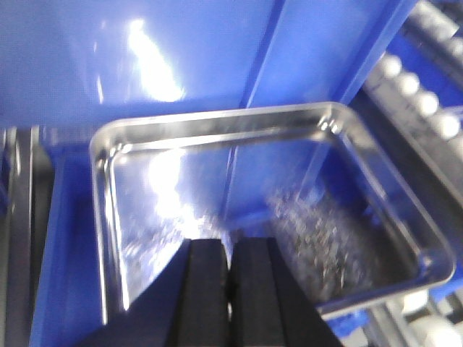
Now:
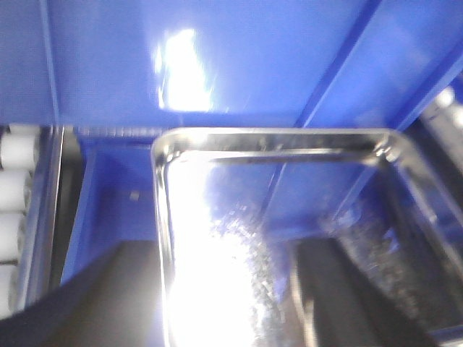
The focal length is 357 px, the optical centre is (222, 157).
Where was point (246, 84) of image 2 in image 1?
[179, 69]
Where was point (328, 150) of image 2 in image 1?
[276, 129]
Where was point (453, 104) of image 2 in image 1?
[402, 73]
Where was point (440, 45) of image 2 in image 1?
[365, 13]
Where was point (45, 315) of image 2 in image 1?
on the gripper
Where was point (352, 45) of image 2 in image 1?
[277, 20]
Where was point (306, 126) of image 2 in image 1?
[249, 107]
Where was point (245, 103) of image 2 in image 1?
[183, 89]
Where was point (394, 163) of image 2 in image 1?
[339, 136]
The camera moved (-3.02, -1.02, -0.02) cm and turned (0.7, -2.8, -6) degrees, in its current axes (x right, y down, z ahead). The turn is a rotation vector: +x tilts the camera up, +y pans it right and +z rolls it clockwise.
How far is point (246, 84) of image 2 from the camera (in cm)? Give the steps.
Match in image 1: (179, 69)
Lens distortion: small
Without the rotation = (179, 69) rotated by (-0.7, 2.8, 6) degrees = (206, 71)
Disparity in x = 206 - 246 = -40 px
Pixels from centre = 206 - 222 = -16 px
Depth = (focal length * move right - pixels from centre * move ahead) / disparity = (357 * (-3.02) - (-16) * (-0.02)) / (-40) = (-1078.14 - 0.32) / (-40) = -1078.46 / (-40) = 27.0 cm
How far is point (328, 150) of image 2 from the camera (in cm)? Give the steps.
Match in image 1: (276, 129)
Lens distortion: small
Without the rotation = (276, 129) rotated by (-0.7, 2.8, 6) degrees = (296, 140)
Disparity in x = 296 - 328 = -32 px
Pixels from centre = 296 - 222 = 74 px
Depth = (focal length * move right - pixels from centre * move ahead) / disparity = (357 * (-3.02) - 74 * (-0.02)) / (-32) = (-1078.14 - (-1.48)) / (-32) = -1076.66 / (-32) = 33.6 cm
